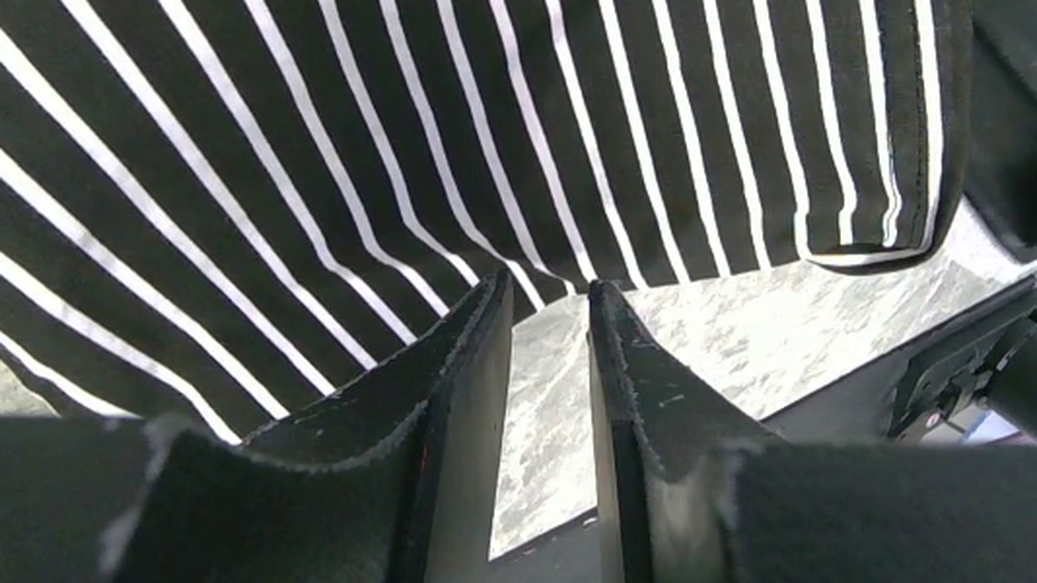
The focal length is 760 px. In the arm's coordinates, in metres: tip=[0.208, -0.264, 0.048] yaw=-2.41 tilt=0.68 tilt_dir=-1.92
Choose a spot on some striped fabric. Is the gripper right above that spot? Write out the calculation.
Striped fabric: at (351, 22)
Going straight down, the gripper lands at: (489, 236)
Offset right in the image ≈ -0.023 m
Offset up in the image ≈ 0.053 m
Image right, in the arm's axes = (cos(yaw), sin(yaw)) = (cos(-2.41), sin(-2.41)) = (-0.744, -0.668)
Image up, in the arm's axes = (-sin(yaw), cos(yaw)) = (0.668, -0.744)
Move = offset right × image right + offset up × image up = -0.023 × (-0.744, -0.668) + 0.053 × (0.668, -0.744) = (0.053, -0.024) m
Target = tip + move = (0.208, -0.264) + (0.053, -0.024) = (0.261, -0.288) m
Length of the move = √(0.053² + (-0.024)²) = 0.058 m
Lined up (within 0.02 m)? 0.058 ≥ 0.02, so no
